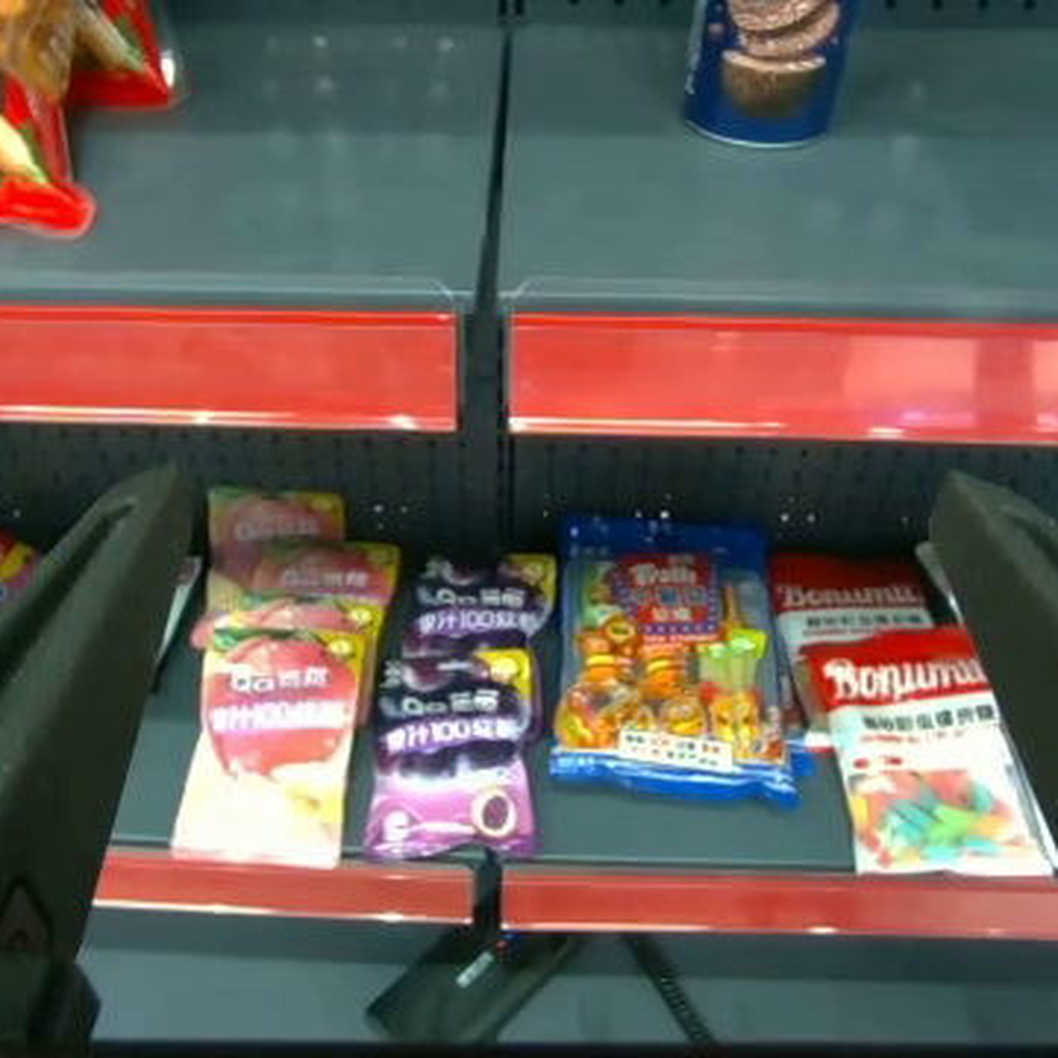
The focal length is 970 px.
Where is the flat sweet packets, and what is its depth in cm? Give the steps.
Location: (674, 662)
Edge pixels: (562, 653), (776, 664)
Apparent span = √((776 − 562)² + (664 − 653)²) = 214 px
True span ≈ 14.9 cm
Distance from the camera = focal length × true span / apparent span = 970 × 14.9 / 214 = 67.5 cm
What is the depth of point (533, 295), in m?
0.323
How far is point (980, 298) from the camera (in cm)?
32.2
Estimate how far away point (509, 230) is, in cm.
36.0
